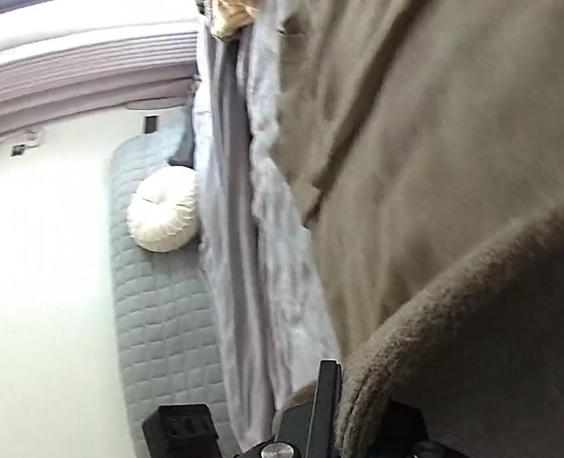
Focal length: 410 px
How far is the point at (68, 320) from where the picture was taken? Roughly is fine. 1.8m
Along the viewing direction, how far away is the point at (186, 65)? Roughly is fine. 2.3m
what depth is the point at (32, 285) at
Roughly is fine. 1.8m
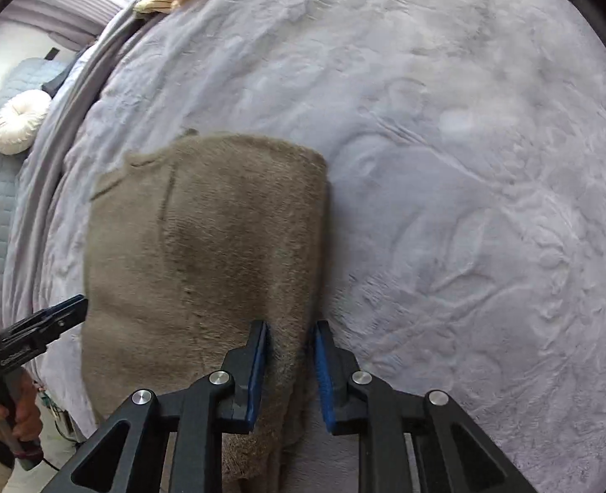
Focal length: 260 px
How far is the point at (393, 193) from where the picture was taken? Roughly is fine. 0.1m
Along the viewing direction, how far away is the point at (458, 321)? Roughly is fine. 0.1m
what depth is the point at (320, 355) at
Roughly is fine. 0.1m
